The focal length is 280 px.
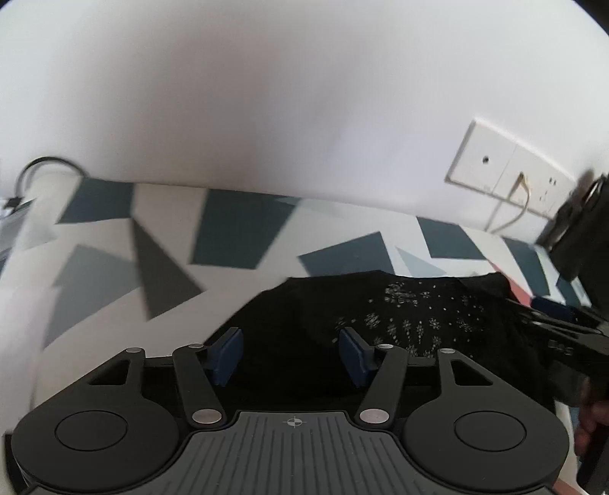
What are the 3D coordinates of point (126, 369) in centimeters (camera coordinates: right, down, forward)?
(-5.8, 3.7, 8.2)

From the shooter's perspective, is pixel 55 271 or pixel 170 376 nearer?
pixel 170 376

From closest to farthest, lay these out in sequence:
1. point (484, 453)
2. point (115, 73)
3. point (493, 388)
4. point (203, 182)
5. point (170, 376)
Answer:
point (484, 453) < point (493, 388) < point (170, 376) < point (115, 73) < point (203, 182)

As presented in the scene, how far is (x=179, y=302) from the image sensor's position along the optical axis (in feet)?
0.726

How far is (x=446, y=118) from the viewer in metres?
0.256

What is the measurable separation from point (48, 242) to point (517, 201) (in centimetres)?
63.4

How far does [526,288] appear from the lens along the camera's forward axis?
1.011ft

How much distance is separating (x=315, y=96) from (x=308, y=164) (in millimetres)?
80

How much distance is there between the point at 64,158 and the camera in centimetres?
26.8

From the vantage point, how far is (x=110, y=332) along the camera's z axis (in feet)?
0.626

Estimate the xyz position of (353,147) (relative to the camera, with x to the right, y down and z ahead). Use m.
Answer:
(0.067, -0.129, 0.291)

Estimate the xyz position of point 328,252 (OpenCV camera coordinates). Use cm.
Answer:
(3.6, -1.2, 28.4)

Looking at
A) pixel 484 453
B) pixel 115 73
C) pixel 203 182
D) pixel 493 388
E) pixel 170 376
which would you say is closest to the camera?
pixel 484 453

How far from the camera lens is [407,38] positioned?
0.638ft

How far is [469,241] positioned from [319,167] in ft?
0.763

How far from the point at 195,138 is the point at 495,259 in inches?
16.50

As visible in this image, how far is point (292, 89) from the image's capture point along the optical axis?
0.801 ft

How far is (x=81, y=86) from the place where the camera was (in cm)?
21.0

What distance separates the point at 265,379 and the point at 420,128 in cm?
29.3

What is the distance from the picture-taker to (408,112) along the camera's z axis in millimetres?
257

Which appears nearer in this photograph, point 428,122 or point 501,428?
point 501,428

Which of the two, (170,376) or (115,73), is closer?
(170,376)

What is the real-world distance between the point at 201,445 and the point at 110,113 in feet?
1.121
